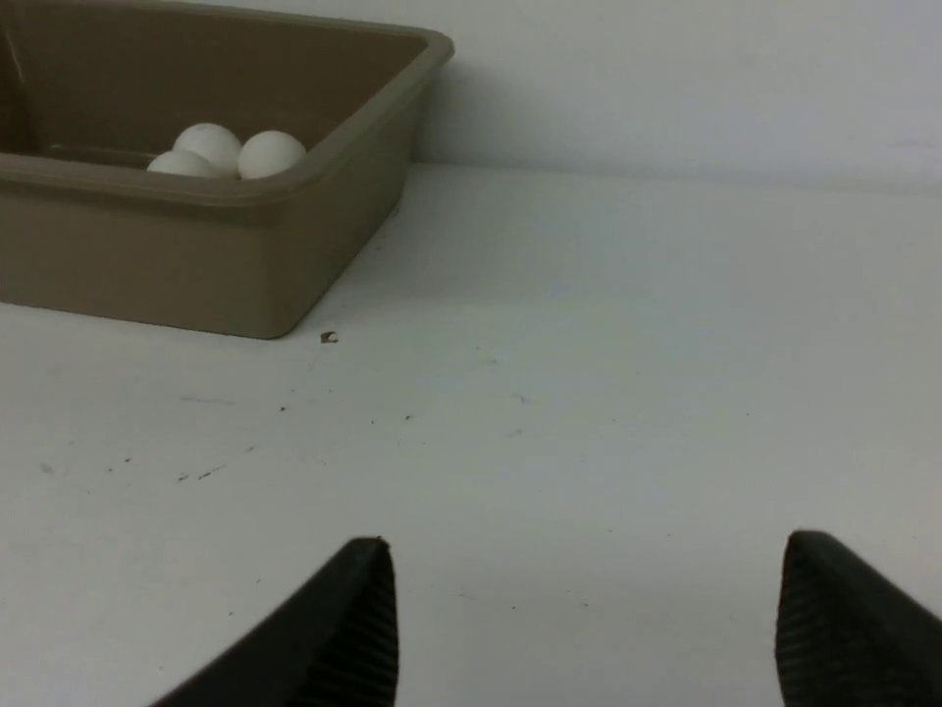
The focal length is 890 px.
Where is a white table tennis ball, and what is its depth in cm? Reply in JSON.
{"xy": [273, 150], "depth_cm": 51.2}
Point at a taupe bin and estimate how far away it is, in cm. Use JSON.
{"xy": [64, 84], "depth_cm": 56.4}
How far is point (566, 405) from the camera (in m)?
0.39
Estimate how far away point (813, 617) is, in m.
0.10
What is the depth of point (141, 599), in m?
0.30
